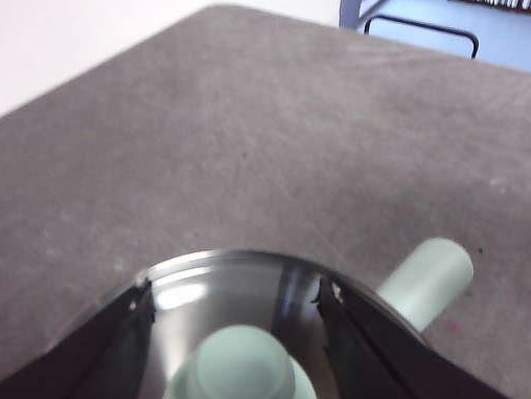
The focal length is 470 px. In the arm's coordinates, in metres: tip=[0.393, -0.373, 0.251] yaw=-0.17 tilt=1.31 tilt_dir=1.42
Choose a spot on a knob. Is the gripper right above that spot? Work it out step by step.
Knob: pixel (240, 382)
Spot straight below the gripper: (247, 358)
Error right in the image ≈ -0.002 m
Error up in the image ≈ -0.007 m
Image right, in the arm's axes = (cos(yaw), sin(yaw)) = (cos(-0.17), sin(-0.17)) = (0.986, -0.169)
Image up, in the arm's axes = (-sin(yaw), cos(yaw)) = (0.169, 0.986)
Move = error right * image right + error up * image up = -0.002 * (0.986, -0.169) + (-0.007) * (0.169, 0.986) = (-0.003, -0.007) m
New position = tip + move = (0.393, -0.373) + (-0.003, -0.007) = (0.390, -0.380) m
Length of the move = sqrt((-0.003)^2 + (-0.007)^2) = 0.008 m
Lined up (within 0.02 m)? 0.008 < 0.02, so yes
